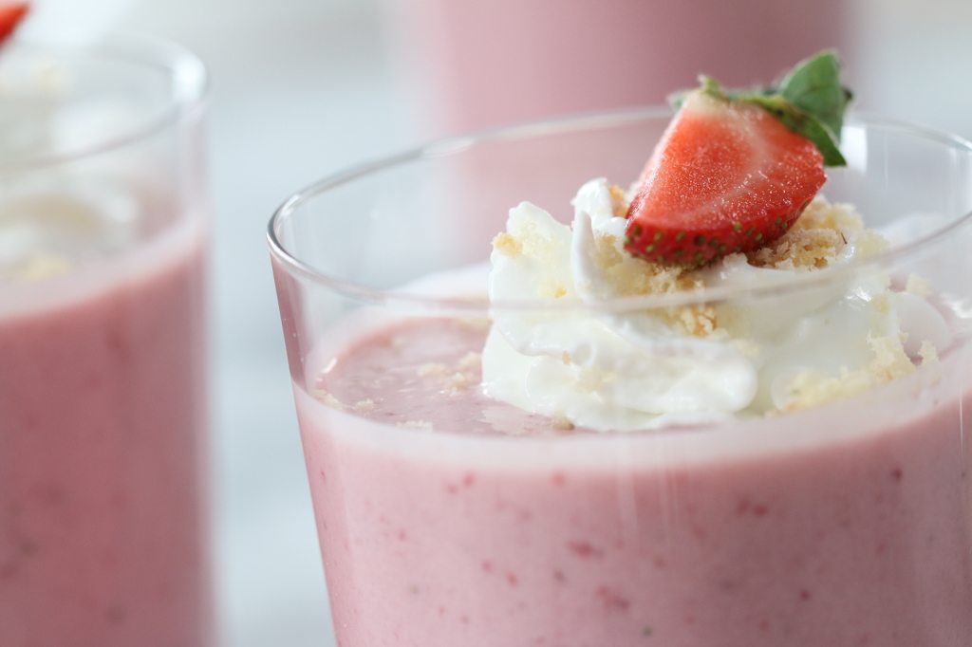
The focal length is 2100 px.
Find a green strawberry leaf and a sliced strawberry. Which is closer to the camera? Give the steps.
Green strawberry leaf: pixel (797, 101), depth ≈ 23.7 cm
Sliced strawberry: pixel (720, 183), depth ≈ 21.3 cm
Compare the depths: 21.3 < 23.7
Closer: sliced strawberry
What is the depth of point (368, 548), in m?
0.21
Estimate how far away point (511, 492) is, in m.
0.20
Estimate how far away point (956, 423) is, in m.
0.21
